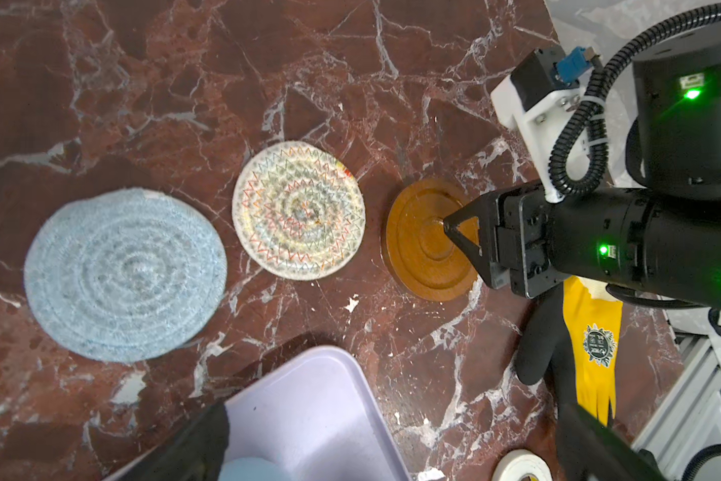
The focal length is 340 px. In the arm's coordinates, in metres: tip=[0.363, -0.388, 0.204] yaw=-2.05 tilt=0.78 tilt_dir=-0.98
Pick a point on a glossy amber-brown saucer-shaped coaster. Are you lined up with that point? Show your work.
Glossy amber-brown saucer-shaped coaster: pixel (428, 264)
Going straight down, the gripper lands at: (281, 347)
Error right in the image ~ 0.127 m
Error up in the image ~ 0.064 m
Image right, in the arm's axes = (cos(yaw), sin(yaw)) = (cos(-2.05), sin(-2.05)) = (-0.461, -0.887)
Image up, in the arm's axes = (-sin(yaw), cos(yaw)) = (0.887, -0.461)
Move = error right * image right + error up * image up = 0.127 * (-0.461, -0.887) + 0.064 * (0.887, -0.461) = (-0.002, -0.142) m
New position = tip + move = (0.363, -0.388) + (-0.002, -0.142) = (0.361, -0.530) m
Distance to move = sqrt((-0.002)**2 + (-0.142)**2) = 0.142 m
Lined up (within 0.02 m)? 0.142 >= 0.02, so no
